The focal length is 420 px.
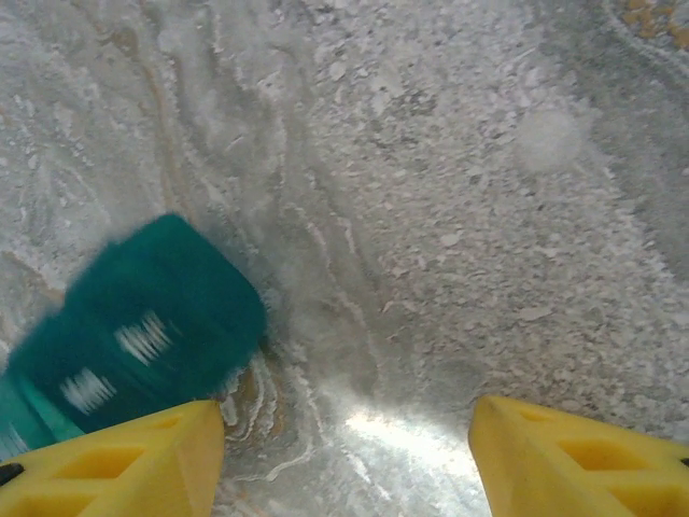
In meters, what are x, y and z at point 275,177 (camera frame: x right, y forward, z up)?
(-0.018, 0.105, 0.020)

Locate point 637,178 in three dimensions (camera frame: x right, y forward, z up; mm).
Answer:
(54, 77, 15)

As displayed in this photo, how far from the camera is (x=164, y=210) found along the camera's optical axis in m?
0.120

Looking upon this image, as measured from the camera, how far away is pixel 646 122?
0.075 m

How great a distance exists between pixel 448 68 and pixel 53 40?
0.121 m

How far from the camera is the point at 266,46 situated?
3.97 inches

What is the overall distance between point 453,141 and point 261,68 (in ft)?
0.166

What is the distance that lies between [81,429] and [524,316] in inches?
4.26

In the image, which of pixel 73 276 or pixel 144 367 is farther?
pixel 73 276

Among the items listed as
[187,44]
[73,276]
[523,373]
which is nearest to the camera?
[523,373]

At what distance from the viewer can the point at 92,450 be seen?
0.229ft

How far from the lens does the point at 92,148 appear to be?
0.127m

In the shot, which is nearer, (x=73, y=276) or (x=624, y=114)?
(x=624, y=114)

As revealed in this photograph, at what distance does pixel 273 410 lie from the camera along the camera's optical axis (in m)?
0.115

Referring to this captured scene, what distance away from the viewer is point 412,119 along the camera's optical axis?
0.297 ft

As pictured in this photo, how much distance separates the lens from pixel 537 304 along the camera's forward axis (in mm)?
86

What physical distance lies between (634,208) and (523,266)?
0.022m

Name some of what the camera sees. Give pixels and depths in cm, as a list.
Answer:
- box [141, 324]: 9.6 cm
